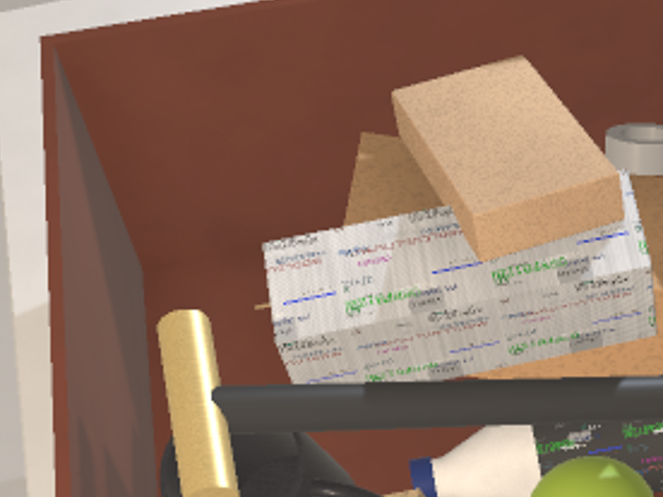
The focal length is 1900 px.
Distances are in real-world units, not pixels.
Measure the straight-line distance from point (x=169, y=97) to point (x=347, y=442). Tell me briefly. Answer: Going straight from point (x=169, y=97) to point (x=347, y=442) covers 235 millimetres.
Could you estimate how far point (x=284, y=193) is from the camera? Tell me briefly. Answer: Measured from the camera, point (x=284, y=193) is 1235 millimetres away.
Which is closest to the camera between point (x=440, y=90) and point (x=234, y=289)? Answer in a sentence. Answer: Between point (x=440, y=90) and point (x=234, y=289), the lens is nearest to point (x=440, y=90).
Work out how far point (x=327, y=418) is from the camera's viewpoint. Tell me briefly. Answer: In camera coordinates, point (x=327, y=418) has a depth of 959 millimetres.
